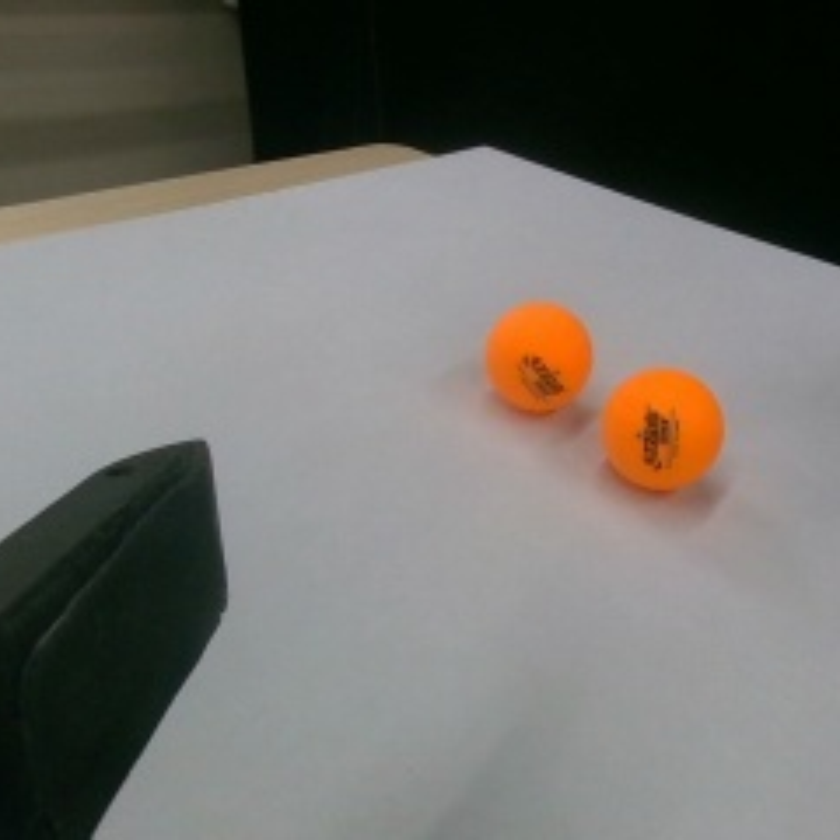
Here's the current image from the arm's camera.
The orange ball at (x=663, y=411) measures 3.7 centimetres across.
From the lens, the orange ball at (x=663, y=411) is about 23.5 centimetres away.
